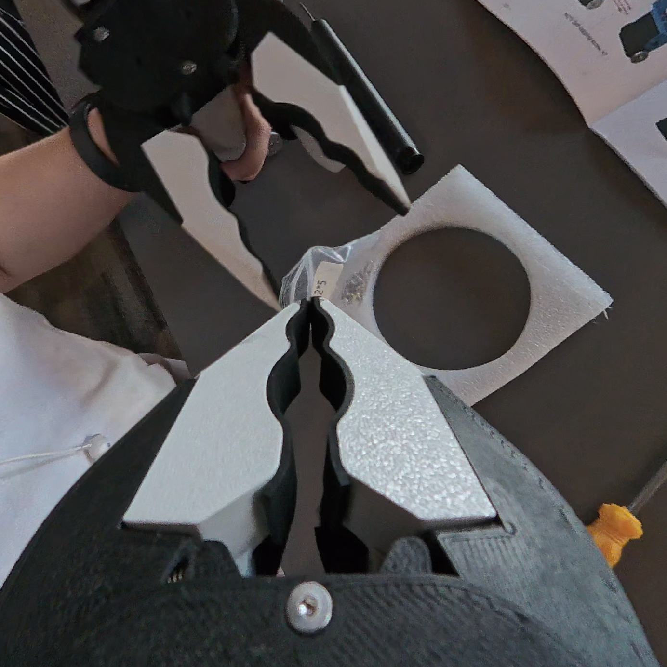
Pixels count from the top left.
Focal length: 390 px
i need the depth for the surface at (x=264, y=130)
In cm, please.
22.6
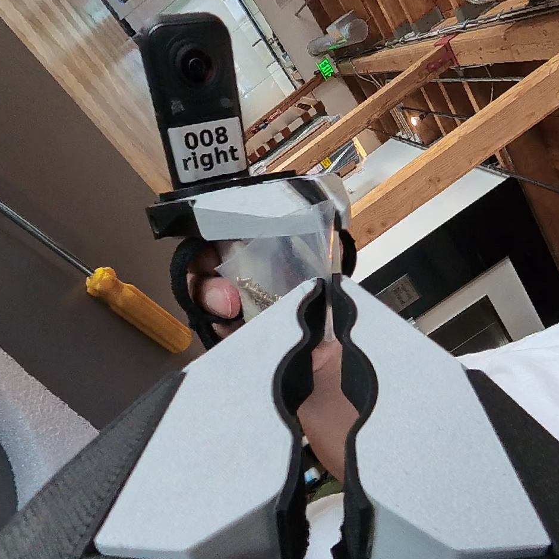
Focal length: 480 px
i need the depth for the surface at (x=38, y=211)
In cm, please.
28.6
